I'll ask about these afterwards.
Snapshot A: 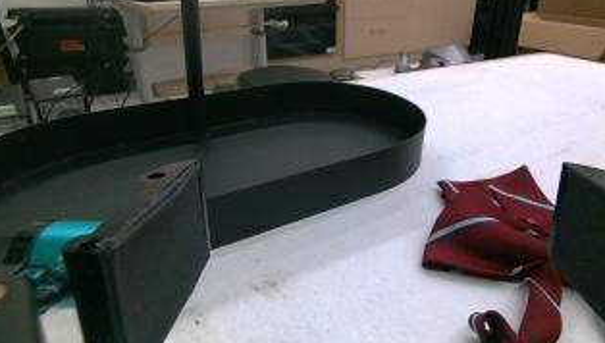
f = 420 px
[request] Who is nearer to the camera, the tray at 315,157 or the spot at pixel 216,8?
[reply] the tray at 315,157
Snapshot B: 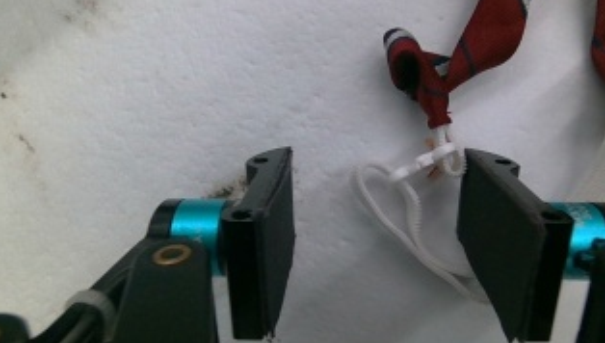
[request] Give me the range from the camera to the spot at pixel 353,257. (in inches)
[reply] 4.4 inches
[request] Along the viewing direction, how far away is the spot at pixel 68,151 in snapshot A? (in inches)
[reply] 11.9 inches
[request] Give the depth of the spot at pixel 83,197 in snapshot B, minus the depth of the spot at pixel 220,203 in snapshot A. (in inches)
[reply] -3.4 inches
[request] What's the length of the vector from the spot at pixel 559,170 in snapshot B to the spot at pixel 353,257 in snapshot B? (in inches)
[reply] 2.3 inches
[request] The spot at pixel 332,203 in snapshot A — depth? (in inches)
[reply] 9.7 inches
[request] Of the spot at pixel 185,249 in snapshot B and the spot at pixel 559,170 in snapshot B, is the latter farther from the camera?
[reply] yes
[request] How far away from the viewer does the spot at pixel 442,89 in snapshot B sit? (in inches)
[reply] 4.0 inches
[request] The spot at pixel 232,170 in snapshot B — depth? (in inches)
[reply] 4.6 inches
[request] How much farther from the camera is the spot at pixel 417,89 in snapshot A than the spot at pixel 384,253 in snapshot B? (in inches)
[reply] 14.0 inches
